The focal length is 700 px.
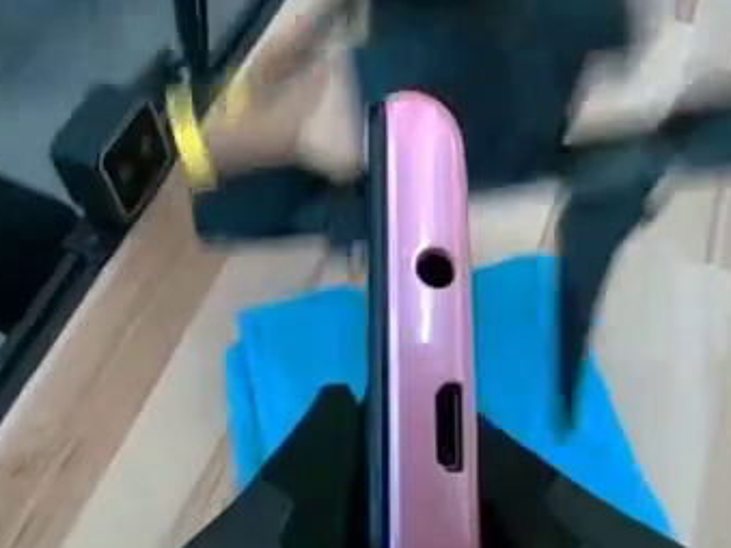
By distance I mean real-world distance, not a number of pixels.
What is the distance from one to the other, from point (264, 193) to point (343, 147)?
150 mm

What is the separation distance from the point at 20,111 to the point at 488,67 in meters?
1.61

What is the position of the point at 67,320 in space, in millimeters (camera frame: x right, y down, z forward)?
(-137, 21, 314)

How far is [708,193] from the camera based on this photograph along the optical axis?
1.206ft

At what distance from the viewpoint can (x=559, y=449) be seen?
0.29 m

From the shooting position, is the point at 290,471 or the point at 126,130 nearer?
the point at 290,471

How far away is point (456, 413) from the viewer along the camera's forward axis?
0.07m

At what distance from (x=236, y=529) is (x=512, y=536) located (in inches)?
0.98

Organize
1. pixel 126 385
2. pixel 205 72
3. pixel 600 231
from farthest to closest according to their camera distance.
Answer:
pixel 205 72
pixel 126 385
pixel 600 231

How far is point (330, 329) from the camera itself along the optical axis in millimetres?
314

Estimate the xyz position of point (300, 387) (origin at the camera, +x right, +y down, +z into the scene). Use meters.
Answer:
(-0.028, 0.049, 0.300)

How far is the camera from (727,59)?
16.62 inches

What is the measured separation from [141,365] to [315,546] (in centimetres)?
26.3

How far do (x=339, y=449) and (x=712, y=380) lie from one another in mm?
278

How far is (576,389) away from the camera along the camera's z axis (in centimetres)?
23.1

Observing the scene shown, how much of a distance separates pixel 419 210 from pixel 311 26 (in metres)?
0.38

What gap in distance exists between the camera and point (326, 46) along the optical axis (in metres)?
0.41

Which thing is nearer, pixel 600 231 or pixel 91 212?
pixel 600 231

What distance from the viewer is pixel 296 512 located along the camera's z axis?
2.55 inches

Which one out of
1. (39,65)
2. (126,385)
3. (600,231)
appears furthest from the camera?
(39,65)

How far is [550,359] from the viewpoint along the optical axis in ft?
1.02

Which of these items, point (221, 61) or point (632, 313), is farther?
point (221, 61)

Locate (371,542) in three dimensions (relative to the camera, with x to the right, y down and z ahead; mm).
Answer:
(1, 25, 65)
